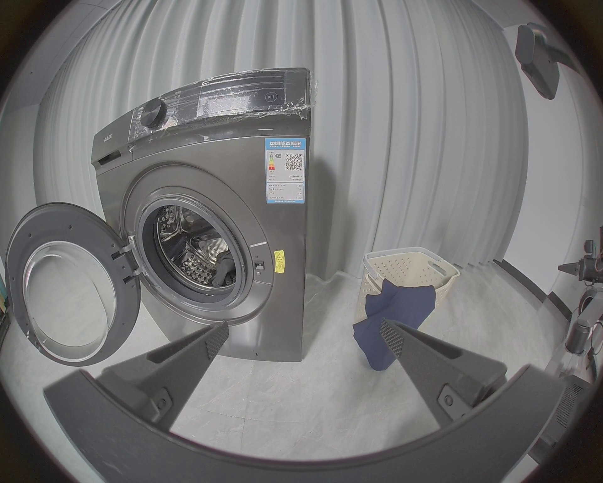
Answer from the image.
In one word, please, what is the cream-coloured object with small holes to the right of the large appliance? Basket
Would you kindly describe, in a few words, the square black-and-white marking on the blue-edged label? A QR code
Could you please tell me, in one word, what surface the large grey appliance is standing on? Floor
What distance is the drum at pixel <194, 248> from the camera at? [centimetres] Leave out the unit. 67.0
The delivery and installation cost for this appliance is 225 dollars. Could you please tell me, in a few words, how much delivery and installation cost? 225 dollars
